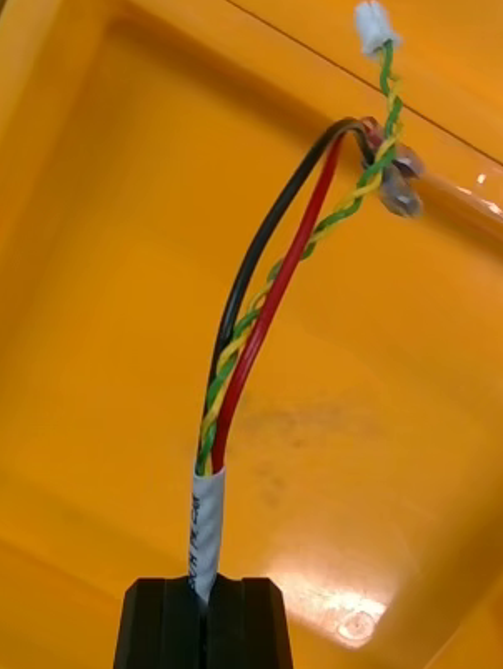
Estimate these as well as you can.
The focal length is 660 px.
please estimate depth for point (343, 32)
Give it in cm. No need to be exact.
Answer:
~21 centimeters
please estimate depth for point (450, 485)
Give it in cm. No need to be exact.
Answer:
~34 centimeters
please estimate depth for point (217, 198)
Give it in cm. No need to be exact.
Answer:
~29 centimeters
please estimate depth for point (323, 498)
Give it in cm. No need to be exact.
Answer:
~34 centimeters
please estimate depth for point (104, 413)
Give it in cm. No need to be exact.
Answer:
~32 centimeters
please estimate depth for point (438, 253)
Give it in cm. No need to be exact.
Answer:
~30 centimeters
